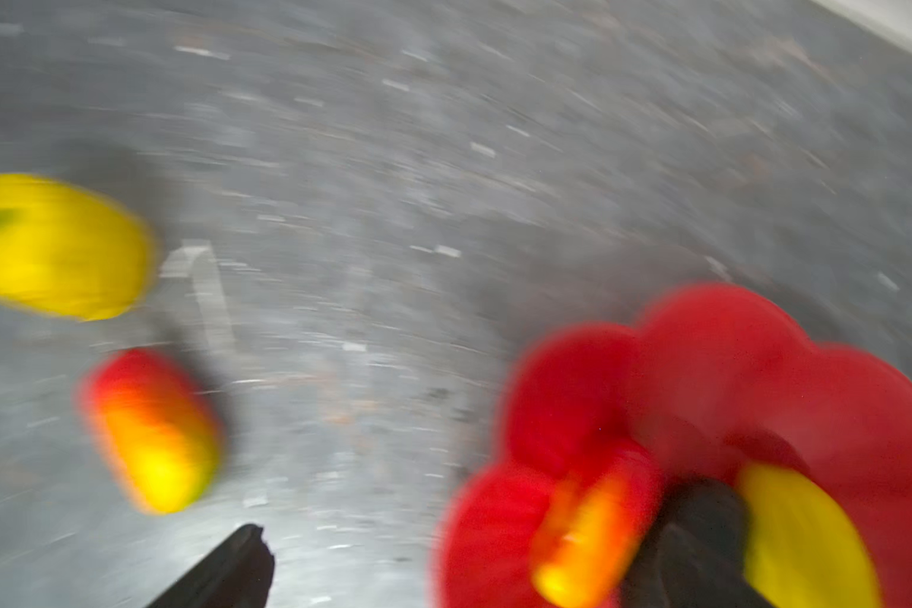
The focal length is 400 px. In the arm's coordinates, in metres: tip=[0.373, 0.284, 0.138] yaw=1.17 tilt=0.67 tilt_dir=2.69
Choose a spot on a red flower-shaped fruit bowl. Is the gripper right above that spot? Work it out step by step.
Red flower-shaped fruit bowl: at (711, 382)
Spot straight below the gripper: (457, 459)
Error right in the picture ≈ 0.140 m
Error up in the picture ≈ 0.040 m
Picture right, in the arm's axes = (cos(yaw), sin(yaw)) = (cos(1.17), sin(1.17)) = (0.390, 0.921)
Picture up, in the arm's axes = (-sin(yaw), cos(yaw)) = (-0.921, 0.390)
Move = error right × picture right + error up × picture up = 0.140 × (0.390, 0.921) + 0.040 × (-0.921, 0.390) = (0.018, 0.145) m
Target = tip + move = (0.373, 0.284) + (0.018, 0.145) = (0.391, 0.429) m
Distance to move = √(0.018² + 0.145²) = 0.146 m
Lined up (within 0.02 m)? 0.146 ≥ 0.02, so no
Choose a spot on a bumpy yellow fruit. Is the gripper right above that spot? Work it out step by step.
Bumpy yellow fruit: at (34, 243)
Spot straight below the gripper: (457, 459)
Error right in the picture ≈ -0.192 m
Error up in the picture ≈ 0.097 m
Picture right, in the arm's axes = (cos(yaw), sin(yaw)) = (cos(1.17), sin(1.17)) = (0.390, 0.921)
Picture up, in the arm's axes = (-sin(yaw), cos(yaw)) = (-0.921, 0.390)
Move = error right × picture right + error up × picture up = -0.192 × (0.390, 0.921) + 0.097 × (-0.921, 0.390) = (-0.164, -0.139) m
Target = tip + move = (0.373, 0.284) + (-0.164, -0.139) = (0.209, 0.145) m
Distance to move = √((-0.164)² + (-0.139)²) = 0.215 m
Lined up (within 0.02 m)? 0.215 ≥ 0.02, so no
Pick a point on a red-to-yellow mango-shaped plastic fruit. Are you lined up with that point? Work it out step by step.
Red-to-yellow mango-shaped plastic fruit: at (145, 409)
Spot straight below the gripper: (457, 459)
Error right in the picture ≈ -0.155 m
Error up in the picture ≈ 0.028 m
Picture right, in the arm's axes = (cos(yaw), sin(yaw)) = (cos(1.17), sin(1.17)) = (0.390, 0.921)
Picture up, in the arm's axes = (-sin(yaw), cos(yaw)) = (-0.921, 0.390)
Move = error right × picture right + error up × picture up = -0.155 × (0.390, 0.921) + 0.028 × (-0.921, 0.390) = (-0.086, -0.132) m
Target = tip + move = (0.373, 0.284) + (-0.086, -0.132) = (0.287, 0.152) m
Distance to move = √((-0.086)² + (-0.132)²) = 0.158 m
Lined up (within 0.02 m)? 0.158 ≥ 0.02, so no
